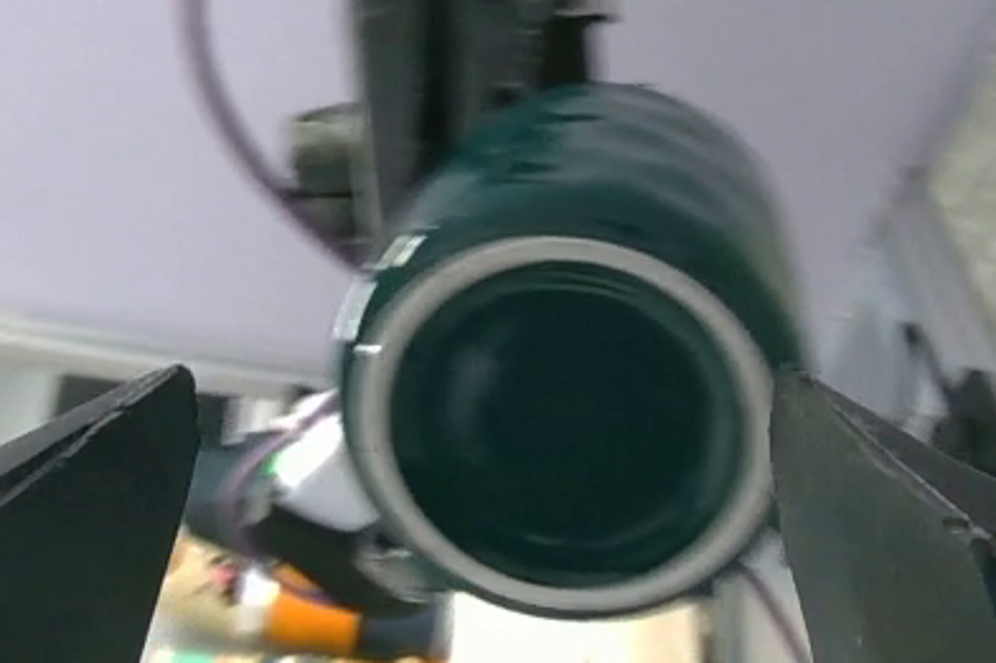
Width of the dark teal mug please.
A) 0.020 m
B) 0.038 m
C) 0.074 m
C
